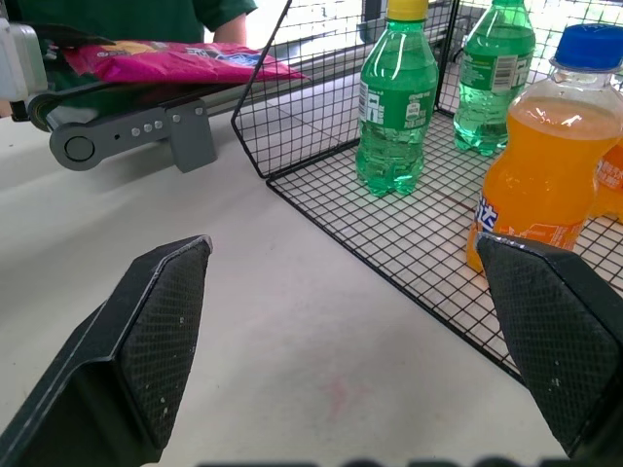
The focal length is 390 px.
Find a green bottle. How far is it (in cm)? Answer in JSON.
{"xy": [395, 103], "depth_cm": 29.4}
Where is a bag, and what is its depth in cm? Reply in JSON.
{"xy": [176, 63], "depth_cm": 33.4}
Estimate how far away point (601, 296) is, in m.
0.07
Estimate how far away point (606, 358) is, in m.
0.06
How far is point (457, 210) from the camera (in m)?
0.33
